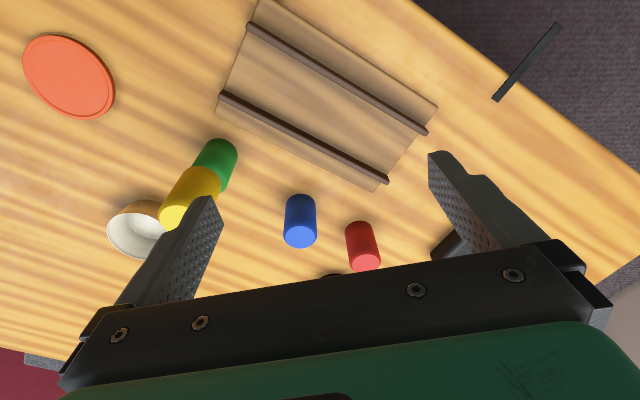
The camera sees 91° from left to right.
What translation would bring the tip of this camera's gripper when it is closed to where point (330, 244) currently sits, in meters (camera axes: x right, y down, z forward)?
(0.022, 0.096, 0.479)

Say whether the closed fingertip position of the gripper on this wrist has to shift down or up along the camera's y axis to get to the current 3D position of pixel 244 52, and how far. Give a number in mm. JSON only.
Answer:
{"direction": "up", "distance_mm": 198}

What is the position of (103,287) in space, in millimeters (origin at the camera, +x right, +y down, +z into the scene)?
(-471, 190, 686)

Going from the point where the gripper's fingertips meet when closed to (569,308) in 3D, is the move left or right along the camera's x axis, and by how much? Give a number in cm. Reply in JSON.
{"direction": "right", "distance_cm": 4.7}

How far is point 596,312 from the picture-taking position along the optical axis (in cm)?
7.2

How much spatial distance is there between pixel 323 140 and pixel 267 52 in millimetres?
152

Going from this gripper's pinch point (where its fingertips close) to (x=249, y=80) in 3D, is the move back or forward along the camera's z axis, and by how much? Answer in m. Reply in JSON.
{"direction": "forward", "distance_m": 0.289}

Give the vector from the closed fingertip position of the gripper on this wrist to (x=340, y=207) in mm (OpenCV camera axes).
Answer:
(39, 19, 429)

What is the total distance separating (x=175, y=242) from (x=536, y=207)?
68.0cm

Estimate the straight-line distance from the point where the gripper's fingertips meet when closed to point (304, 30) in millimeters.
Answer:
340

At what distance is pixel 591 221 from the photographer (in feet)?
2.093

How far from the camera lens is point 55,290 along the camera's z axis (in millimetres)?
685

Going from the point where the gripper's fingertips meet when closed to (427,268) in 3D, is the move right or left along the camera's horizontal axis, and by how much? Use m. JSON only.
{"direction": "right", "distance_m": 0.025}

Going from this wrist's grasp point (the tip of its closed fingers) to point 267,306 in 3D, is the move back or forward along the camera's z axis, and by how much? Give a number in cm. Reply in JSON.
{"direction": "back", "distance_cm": 9.0}

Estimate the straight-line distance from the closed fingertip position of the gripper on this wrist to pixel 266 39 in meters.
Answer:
0.320

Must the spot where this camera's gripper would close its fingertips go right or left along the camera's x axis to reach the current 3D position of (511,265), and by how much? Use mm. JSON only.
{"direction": "right", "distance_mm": 43}

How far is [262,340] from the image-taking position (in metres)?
0.067

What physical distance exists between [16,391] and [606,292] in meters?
3.521

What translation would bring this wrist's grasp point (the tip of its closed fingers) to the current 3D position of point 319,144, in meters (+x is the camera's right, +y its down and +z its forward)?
(-0.001, -0.081, 0.325)

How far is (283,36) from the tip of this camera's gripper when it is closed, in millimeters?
341
